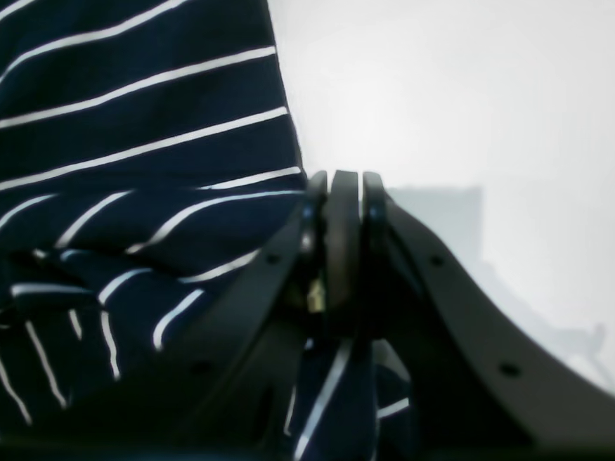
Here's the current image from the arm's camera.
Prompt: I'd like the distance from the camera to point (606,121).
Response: 154 millimetres

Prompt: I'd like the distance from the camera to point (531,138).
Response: 163 millimetres

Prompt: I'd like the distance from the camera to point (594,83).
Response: 153 millimetres

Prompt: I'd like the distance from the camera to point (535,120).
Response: 162 millimetres

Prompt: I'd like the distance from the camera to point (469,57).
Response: 163 millimetres

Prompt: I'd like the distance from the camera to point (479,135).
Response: 168 millimetres

